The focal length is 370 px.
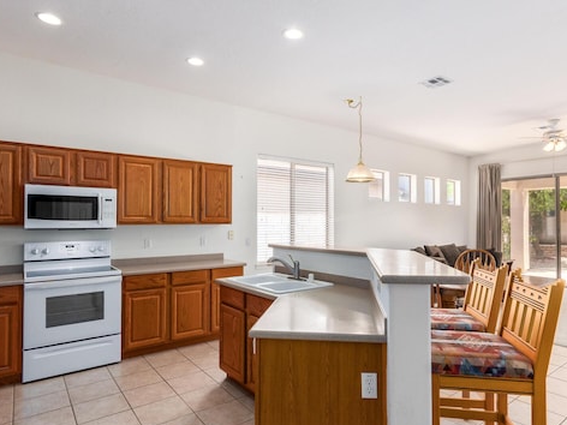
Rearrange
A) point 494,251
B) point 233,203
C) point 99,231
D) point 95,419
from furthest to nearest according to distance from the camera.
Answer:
1. point 494,251
2. point 233,203
3. point 99,231
4. point 95,419

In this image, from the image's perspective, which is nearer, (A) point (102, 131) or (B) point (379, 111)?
(A) point (102, 131)

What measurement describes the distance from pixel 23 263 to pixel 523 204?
8.60 m

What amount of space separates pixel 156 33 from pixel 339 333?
2830 mm

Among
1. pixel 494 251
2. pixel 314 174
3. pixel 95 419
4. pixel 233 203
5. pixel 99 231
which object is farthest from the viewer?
pixel 494 251

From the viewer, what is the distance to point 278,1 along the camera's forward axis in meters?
2.61

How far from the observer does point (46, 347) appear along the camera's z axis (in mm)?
3274

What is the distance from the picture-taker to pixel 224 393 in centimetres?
294

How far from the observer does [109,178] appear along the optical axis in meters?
3.85

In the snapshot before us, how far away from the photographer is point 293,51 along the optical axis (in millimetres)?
3356

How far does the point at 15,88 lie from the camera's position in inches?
146

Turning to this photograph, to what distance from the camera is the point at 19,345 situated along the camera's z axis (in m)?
3.18

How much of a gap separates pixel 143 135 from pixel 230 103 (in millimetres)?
1206

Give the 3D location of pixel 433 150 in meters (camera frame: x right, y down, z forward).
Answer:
(3.23, -1.33, 7.68)

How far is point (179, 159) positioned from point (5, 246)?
74.9 inches

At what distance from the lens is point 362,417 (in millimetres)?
1702

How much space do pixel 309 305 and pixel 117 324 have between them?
2264mm

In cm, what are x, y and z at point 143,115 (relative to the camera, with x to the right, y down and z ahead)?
(-160, -112, 439)

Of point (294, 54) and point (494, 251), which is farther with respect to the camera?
point (494, 251)

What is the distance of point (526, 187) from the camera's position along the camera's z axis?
7490 mm

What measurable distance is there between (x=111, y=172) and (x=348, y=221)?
3696mm

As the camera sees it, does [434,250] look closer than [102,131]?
No

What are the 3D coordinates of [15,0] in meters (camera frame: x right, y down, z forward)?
(-1.89, -1.51, 2.77)
